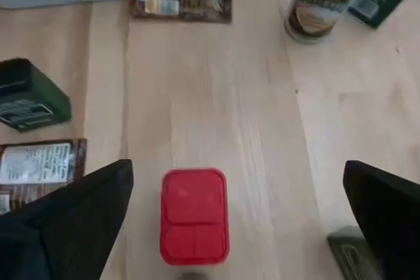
How far is the red tin at column 193, row 216 beyond where the jaws currently end, along the gripper axis in meters? Use a full sentence.
In the gripper's forward direction, the gap from the tips to the red tin at column 193, row 216 measures 0.067 m.
How far past the fingertips, in the pointing direction, is the dark tin at column 15, row 94 in meters? Use a full sentence.
In the pointing direction, the distance still to close between the jaws and the dark tin at column 15, row 94 is 0.138 m.
left or right to line up w/ the red tin at column 193, row 216? Use a full sentence.
The red tin at column 193, row 216 lies to the gripper's left.
Teleop question: on the wrist feed, do I drive up or down to aim at the red tin at column 193, row 216? Use a full sentence.
Going by the hand-eye camera, the hand must shift toward the red tin at column 193, row 216 down.
Where is the dark tin at column 15, row 94 left-right relative to the gripper fingers, and how far in meters? Use a full sentence.
I need to move sideways to line up with the dark tin at column 15, row 94, and the move is 0.177 m left.
